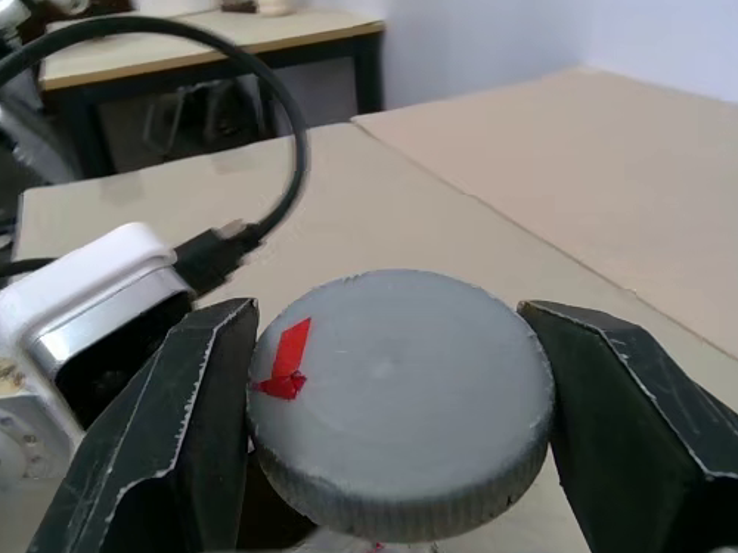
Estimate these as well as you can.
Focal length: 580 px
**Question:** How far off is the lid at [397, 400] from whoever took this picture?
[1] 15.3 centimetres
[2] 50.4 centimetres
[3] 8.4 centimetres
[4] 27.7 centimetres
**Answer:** 3

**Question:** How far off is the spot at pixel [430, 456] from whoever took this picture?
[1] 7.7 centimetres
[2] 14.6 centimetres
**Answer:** 1

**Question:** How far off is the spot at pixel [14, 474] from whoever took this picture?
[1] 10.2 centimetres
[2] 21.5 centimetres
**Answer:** 2

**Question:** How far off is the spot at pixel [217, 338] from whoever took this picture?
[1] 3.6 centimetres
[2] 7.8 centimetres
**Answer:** 2

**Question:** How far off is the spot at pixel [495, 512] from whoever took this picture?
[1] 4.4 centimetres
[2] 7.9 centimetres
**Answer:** 2

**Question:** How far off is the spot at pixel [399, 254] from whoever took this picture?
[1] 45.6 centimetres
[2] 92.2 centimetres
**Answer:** 1

